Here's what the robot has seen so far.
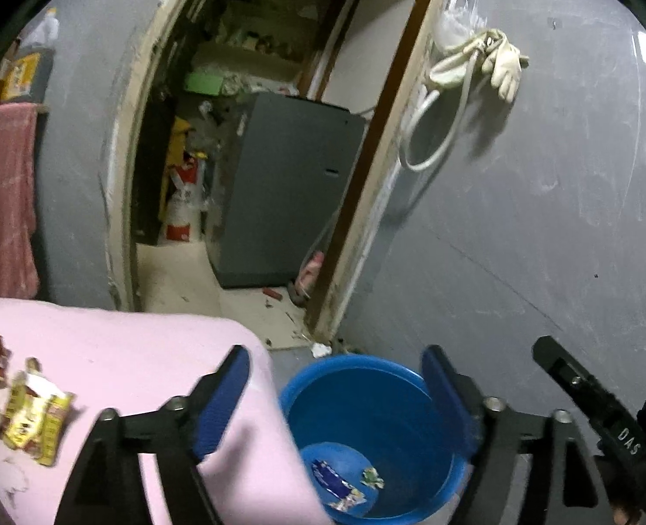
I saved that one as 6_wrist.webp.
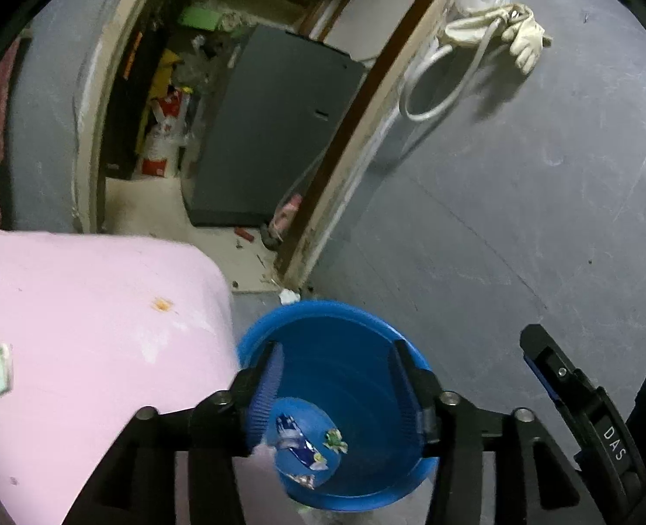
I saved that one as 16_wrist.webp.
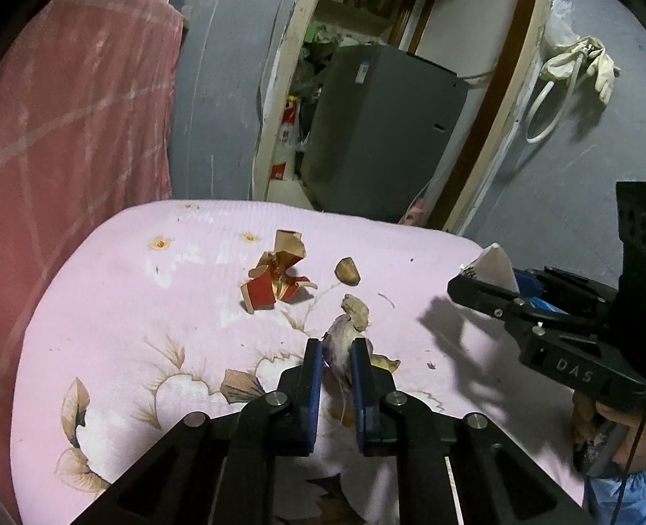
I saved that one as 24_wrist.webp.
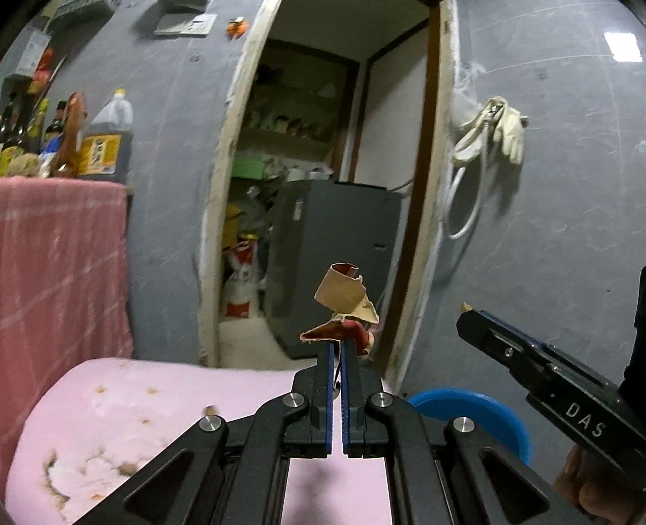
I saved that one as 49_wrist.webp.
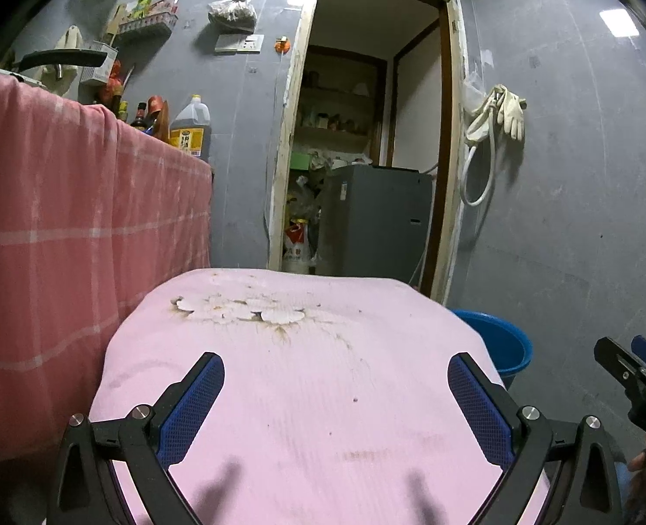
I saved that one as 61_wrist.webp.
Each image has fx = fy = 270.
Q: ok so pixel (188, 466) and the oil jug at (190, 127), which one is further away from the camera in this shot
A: The oil jug at (190, 127).
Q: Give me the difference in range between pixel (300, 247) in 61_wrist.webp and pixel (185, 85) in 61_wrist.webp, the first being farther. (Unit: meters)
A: 1.149 metres.
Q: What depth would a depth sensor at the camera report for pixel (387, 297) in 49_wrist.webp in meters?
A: 1.296 metres.
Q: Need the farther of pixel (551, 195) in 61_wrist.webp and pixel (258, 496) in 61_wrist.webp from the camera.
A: Pixel (551, 195) in 61_wrist.webp.
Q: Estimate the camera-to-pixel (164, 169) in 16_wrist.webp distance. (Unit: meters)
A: 1.224 metres.
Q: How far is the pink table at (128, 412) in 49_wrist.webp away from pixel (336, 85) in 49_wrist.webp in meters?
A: 2.333 metres.
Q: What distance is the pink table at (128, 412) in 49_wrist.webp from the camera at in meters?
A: 0.192 metres.
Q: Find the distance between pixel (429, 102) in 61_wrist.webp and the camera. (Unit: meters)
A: 1.401 metres.
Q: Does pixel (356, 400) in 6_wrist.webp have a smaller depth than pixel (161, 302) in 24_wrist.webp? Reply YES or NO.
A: NO.
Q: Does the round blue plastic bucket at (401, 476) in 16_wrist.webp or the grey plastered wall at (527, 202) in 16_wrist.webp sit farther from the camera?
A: The grey plastered wall.
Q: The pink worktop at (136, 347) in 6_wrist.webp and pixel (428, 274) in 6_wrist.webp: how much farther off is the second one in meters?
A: 0.551 metres.
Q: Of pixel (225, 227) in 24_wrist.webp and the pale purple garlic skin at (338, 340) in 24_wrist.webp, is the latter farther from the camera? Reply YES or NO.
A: NO.
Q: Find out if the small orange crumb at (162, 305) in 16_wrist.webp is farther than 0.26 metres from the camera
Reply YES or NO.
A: NO.
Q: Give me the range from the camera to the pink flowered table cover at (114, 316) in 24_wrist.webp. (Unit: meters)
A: 0.111 metres.
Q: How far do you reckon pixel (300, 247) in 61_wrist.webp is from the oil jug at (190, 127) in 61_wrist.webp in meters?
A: 1.237 metres.
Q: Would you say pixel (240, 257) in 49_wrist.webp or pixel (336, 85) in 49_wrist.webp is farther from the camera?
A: Pixel (336, 85) in 49_wrist.webp.
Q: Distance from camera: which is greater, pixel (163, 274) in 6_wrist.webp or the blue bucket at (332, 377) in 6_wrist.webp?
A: Pixel (163, 274) in 6_wrist.webp.
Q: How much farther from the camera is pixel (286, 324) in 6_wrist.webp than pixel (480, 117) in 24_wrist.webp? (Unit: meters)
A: 0.337 metres.
